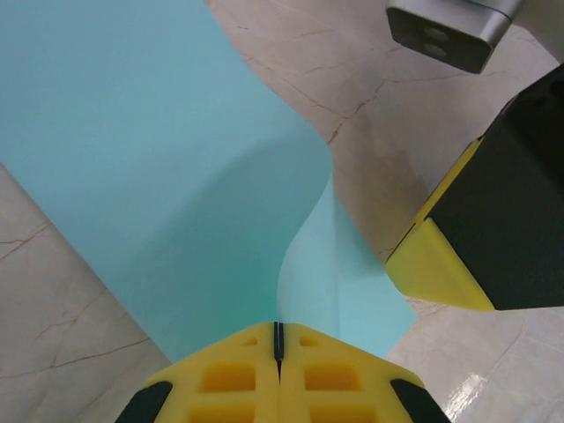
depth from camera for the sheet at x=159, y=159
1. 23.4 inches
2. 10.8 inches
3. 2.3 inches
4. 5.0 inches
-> 4
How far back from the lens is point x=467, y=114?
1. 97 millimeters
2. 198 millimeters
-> 2
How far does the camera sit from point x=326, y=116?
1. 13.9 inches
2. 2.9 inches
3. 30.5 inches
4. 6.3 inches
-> 4
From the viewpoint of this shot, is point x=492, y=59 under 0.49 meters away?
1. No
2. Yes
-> 2
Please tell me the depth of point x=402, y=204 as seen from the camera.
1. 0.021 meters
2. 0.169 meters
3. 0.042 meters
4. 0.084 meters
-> 2
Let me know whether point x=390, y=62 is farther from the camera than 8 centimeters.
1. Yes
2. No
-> 1
